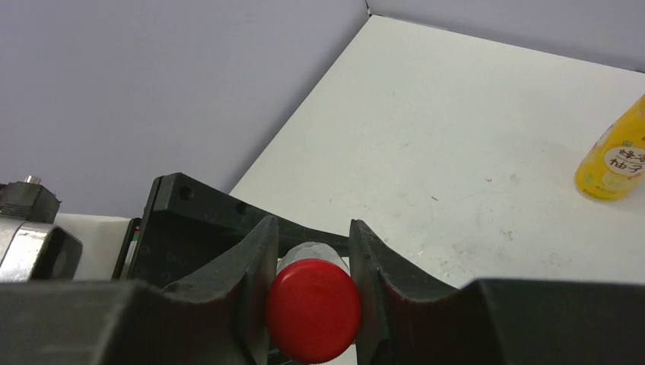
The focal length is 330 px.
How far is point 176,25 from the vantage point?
53.2 cm

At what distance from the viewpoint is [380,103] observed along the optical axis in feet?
2.322

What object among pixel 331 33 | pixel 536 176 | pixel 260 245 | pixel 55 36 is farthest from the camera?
pixel 331 33

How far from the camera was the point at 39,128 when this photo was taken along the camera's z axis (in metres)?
0.461

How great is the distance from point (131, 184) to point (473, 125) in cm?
63.4

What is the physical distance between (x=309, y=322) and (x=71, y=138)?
21.92 inches

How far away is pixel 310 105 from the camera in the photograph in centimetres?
78.1

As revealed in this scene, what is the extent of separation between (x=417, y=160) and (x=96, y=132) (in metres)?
0.546

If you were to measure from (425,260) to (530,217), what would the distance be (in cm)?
17.2

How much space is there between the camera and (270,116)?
2.500 ft

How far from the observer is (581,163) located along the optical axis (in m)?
0.477

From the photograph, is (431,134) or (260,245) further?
(431,134)

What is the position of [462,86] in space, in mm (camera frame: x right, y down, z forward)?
(282, -189, 648)

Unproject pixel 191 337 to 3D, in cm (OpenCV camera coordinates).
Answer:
(-2.0, 2.5, 5.2)

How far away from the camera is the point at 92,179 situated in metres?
0.544

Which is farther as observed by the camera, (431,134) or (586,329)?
(431,134)

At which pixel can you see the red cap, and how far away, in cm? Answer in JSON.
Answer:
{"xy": [312, 310], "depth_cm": 9.7}

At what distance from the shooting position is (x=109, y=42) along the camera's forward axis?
1.565ft
